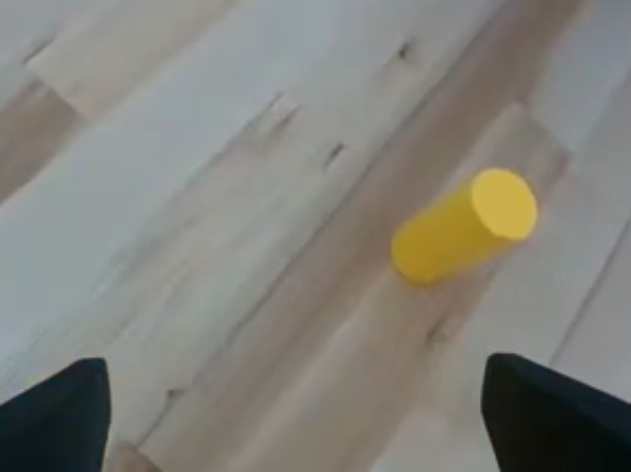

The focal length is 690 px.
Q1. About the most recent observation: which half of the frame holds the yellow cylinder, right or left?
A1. right

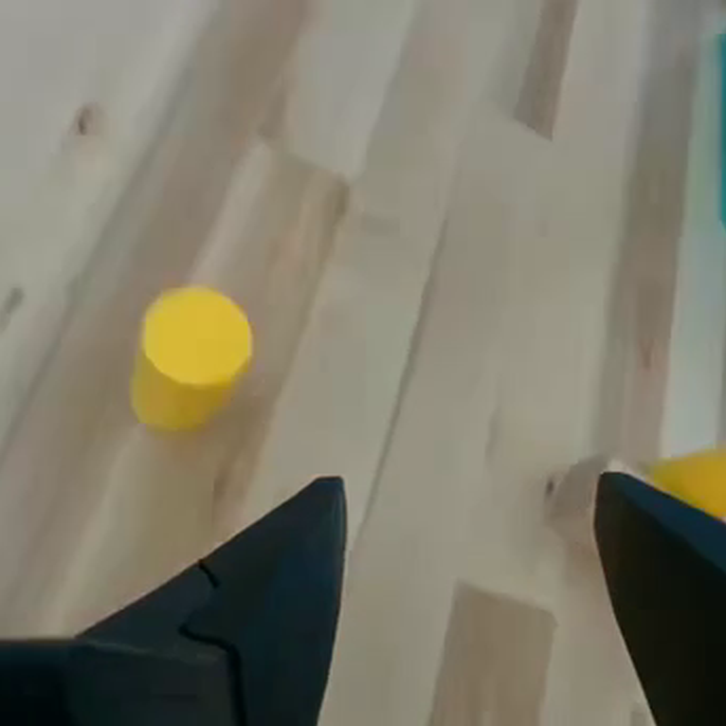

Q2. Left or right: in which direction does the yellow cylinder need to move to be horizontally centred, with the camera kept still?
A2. right

